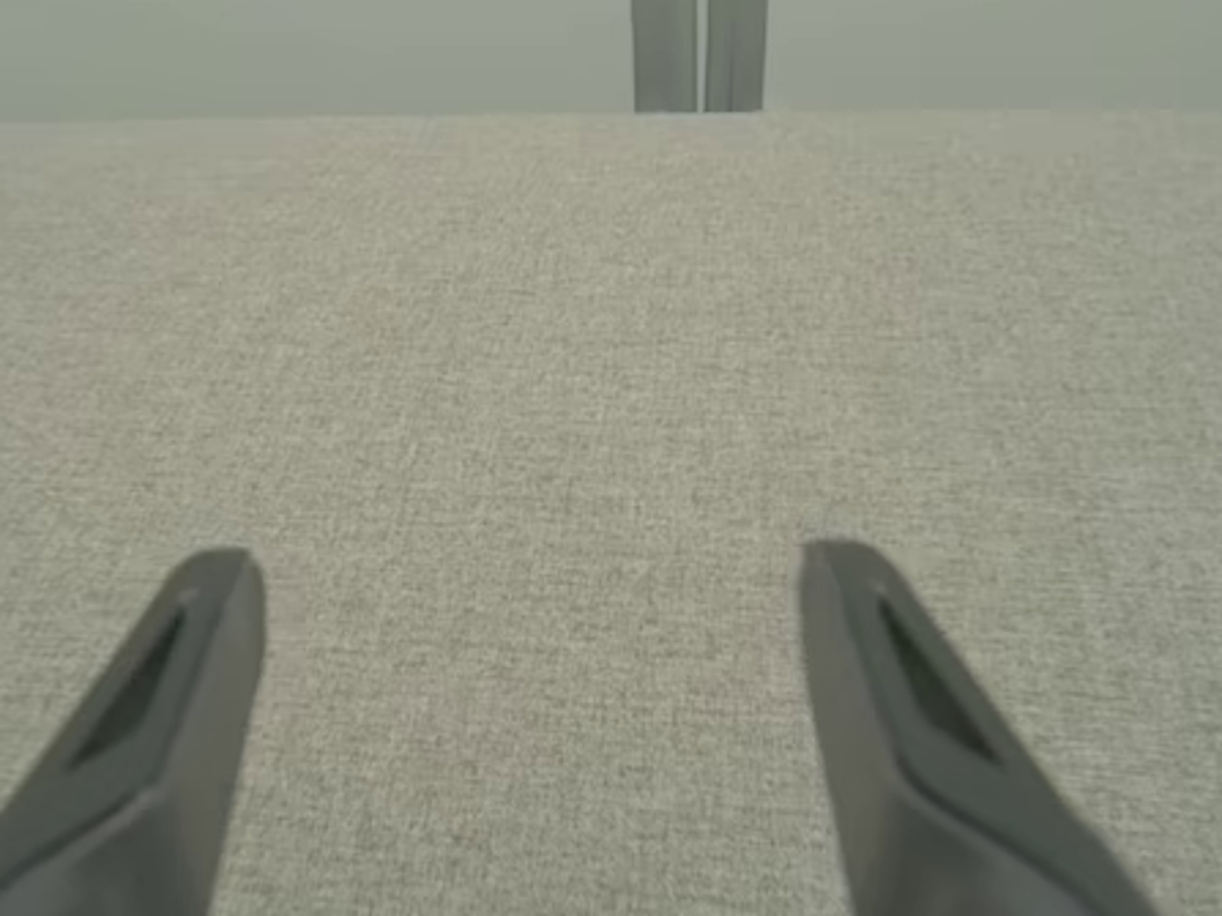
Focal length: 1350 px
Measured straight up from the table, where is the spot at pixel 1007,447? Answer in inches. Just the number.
0.0

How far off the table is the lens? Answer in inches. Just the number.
8.0

